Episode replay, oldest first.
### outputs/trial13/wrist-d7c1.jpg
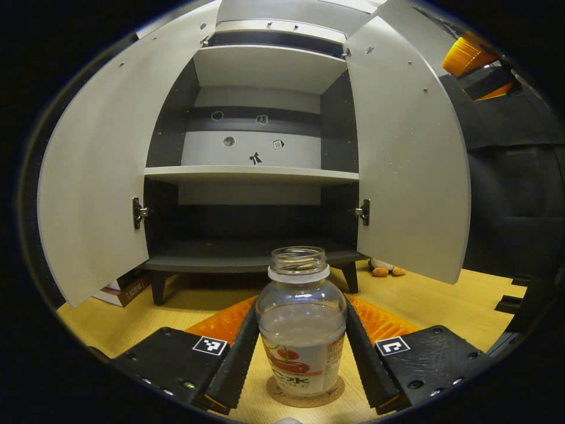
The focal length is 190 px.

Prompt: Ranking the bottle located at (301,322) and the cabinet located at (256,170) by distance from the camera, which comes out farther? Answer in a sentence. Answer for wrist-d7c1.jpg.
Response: As for the bottle located at (301,322) and the cabinet located at (256,170), the farther away is the cabinet.

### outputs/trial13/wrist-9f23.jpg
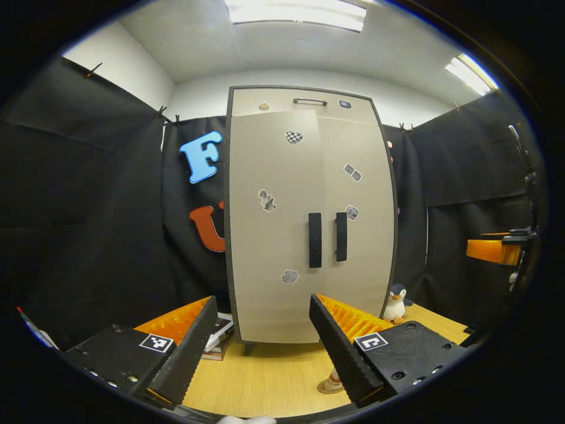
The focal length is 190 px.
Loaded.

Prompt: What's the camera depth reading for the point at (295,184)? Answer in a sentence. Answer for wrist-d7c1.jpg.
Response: Measured from the camera, the point at (295,184) is 55.3 cm away.

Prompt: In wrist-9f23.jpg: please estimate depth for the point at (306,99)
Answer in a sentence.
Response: The point at (306,99) appears at a camera distance of 50.5 cm.

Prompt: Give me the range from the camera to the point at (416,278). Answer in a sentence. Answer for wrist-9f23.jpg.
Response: The distance from the camera to the point at (416,278) is 109.3 cm.

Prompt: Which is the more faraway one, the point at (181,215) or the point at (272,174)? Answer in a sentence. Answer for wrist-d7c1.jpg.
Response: Between the point at (181,215) and the point at (272,174), the one lying at greater depth is the point at (181,215).

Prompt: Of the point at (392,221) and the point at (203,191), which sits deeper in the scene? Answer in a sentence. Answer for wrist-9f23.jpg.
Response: Of the point at (392,221) and the point at (203,191), the more remote from the camera is the point at (203,191).

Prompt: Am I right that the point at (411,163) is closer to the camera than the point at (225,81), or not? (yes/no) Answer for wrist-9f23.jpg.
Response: Yes.

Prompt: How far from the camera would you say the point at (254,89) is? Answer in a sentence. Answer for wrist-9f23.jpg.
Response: Looking through the camera, the point at (254,89) is about 49.8 cm away.

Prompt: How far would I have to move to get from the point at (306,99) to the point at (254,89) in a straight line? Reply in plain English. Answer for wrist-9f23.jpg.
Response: Straight-line distance, the point at (306,99) to the point at (254,89): 17.5 cm.

